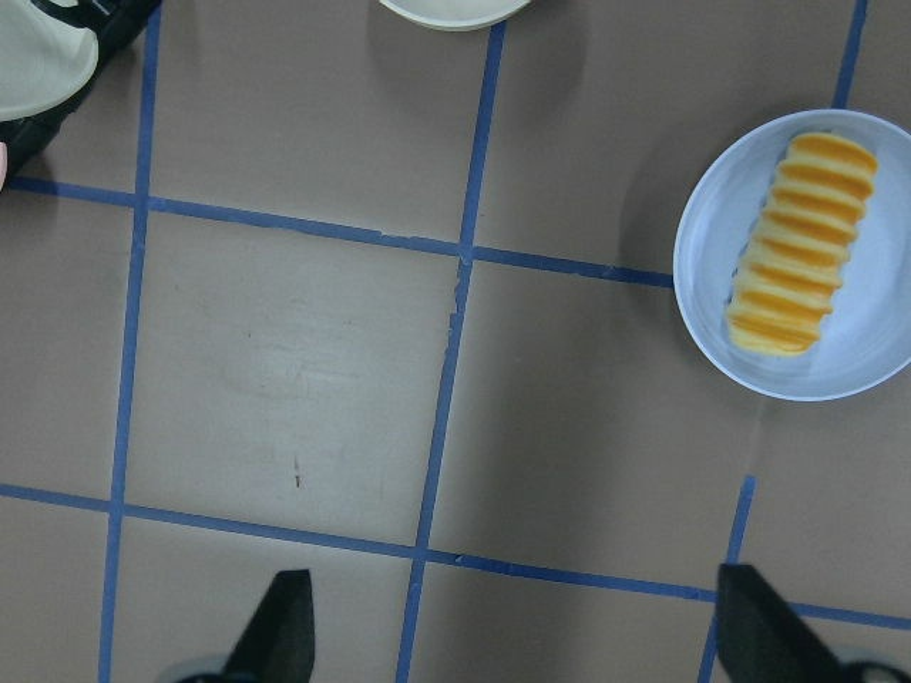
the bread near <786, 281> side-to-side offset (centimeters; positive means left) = -20.4
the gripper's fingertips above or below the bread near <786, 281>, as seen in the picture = below
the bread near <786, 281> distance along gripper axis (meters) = 0.284
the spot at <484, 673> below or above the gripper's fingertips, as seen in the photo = below
